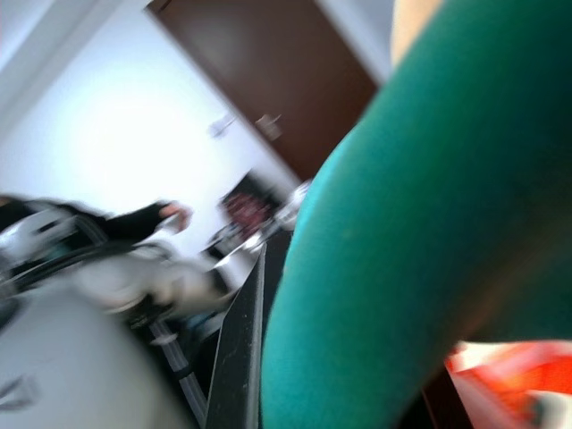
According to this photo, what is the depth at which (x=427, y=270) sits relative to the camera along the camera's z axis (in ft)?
0.186

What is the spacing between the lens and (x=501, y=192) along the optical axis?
56mm

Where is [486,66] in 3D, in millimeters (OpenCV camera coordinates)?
(29, -21, 49)

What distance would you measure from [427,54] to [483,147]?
0.016 metres

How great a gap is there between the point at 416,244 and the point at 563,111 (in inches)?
1.12

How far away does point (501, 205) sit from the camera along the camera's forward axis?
0.186 ft

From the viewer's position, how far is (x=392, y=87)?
0.055 meters

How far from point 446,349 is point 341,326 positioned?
22 millimetres

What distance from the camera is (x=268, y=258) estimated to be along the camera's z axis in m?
0.079

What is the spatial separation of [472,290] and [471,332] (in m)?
0.012

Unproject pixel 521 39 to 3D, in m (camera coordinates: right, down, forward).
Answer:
(0.033, -0.024, 0.048)

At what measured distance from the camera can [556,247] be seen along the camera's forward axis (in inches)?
2.42

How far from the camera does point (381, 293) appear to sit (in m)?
0.055

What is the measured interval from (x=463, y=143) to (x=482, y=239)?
0.66 inches

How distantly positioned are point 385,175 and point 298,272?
0.020 m

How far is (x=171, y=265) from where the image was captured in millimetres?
395

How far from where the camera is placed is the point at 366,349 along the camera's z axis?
5.6 cm

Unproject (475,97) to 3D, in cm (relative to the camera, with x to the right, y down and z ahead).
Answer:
(2.8, -1.7, 5.1)
